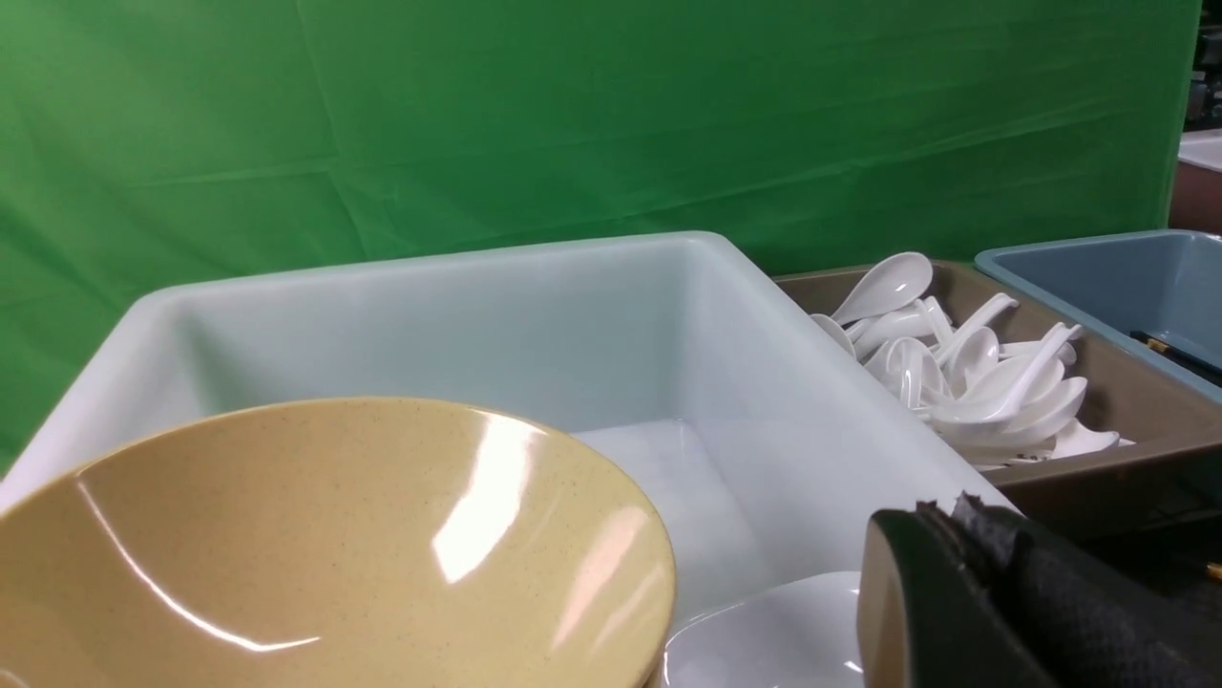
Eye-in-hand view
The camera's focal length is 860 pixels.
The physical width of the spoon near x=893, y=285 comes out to 37 mm.
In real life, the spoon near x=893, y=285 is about 84 mm long.
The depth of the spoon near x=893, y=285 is 693 mm.
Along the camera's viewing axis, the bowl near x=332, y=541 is 358 mm out.
